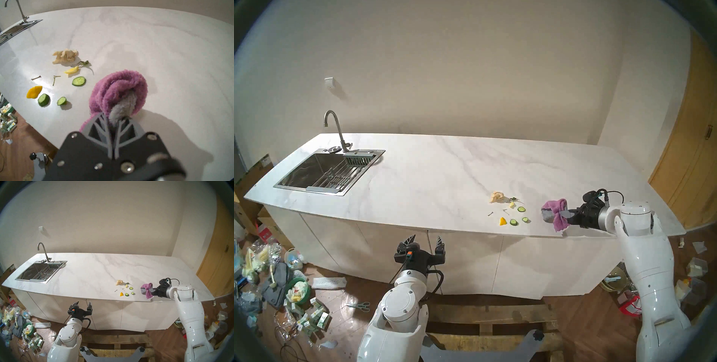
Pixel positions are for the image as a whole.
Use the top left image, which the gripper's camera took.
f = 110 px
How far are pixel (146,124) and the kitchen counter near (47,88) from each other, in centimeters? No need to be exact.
I get 23 centimeters.
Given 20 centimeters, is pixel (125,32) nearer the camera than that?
No.
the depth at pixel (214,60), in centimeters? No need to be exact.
Pixel (214,60) sits about 25 centimeters away.
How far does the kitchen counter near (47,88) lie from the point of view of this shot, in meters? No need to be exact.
It's about 0.24 meters away.
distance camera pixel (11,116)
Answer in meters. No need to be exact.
Depth: 1.09 meters.
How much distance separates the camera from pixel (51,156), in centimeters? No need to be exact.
85 centimeters.
